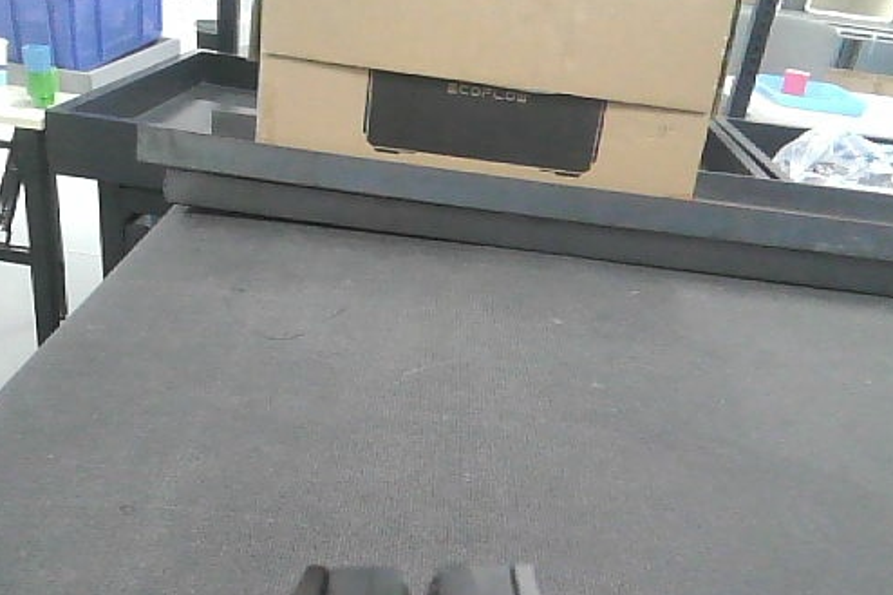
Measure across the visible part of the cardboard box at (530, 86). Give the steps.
Real size ≈ 45.9 cm
Edge pixels: (261, 86), (716, 86)
Apparent size = 716 - 261 = 455 px
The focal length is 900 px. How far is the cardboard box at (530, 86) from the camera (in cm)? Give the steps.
Depth = focal length · real size / apparent size = 900 · 45.9 / 455 = 90.8 cm
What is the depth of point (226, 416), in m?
0.620
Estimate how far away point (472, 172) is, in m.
0.923
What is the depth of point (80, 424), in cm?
59.3
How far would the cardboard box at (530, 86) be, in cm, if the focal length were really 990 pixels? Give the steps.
Depth = focal length · real size / apparent size = 990 · 45.9 / 455 = 99.9 cm
